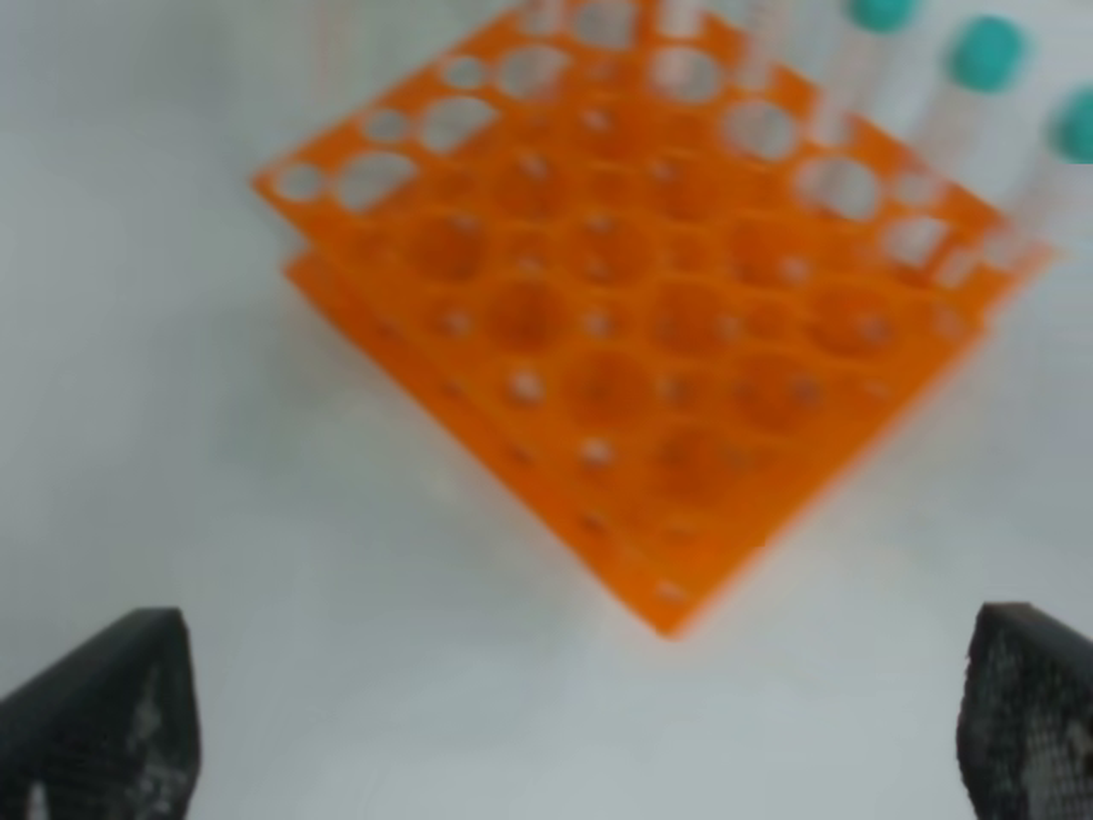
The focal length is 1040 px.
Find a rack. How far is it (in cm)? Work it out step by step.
Pixel: (649, 344)
Opposite edges: (451, 431), (794, 73)
Apparent size = sqrt((794 - 451)^2 + (431 - 73)^2) = 496 px
Real size ≈ 17.5 cm
Depth = focal length * real size / apparent size = 1040 * 17.5 / 496 = 36.7 cm
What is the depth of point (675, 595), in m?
0.33
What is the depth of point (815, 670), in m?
0.34
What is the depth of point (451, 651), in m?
0.33
